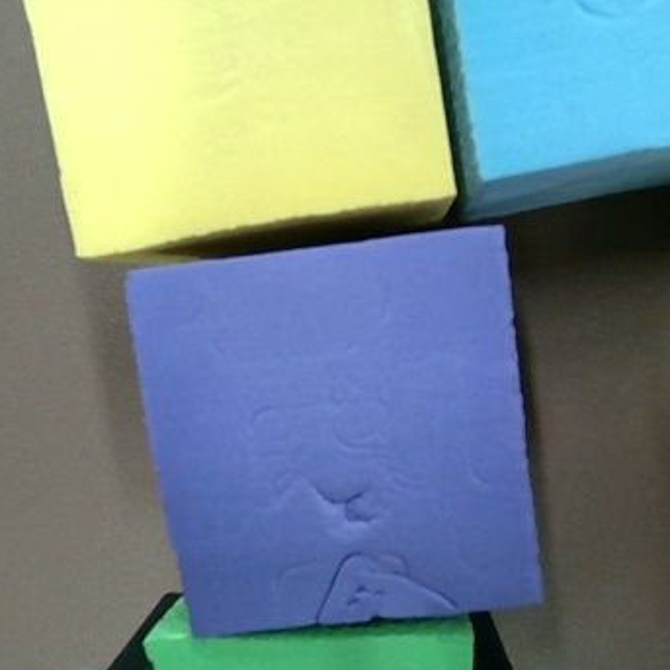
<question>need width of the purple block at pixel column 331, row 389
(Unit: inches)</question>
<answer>2.3</answer>
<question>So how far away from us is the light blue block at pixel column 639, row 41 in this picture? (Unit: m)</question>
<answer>0.112</answer>
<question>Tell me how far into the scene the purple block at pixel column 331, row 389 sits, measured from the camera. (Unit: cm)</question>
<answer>11.9</answer>
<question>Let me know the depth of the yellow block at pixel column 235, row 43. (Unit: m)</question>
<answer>0.112</answer>
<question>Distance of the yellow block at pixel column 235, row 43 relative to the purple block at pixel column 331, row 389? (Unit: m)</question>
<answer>0.054</answer>
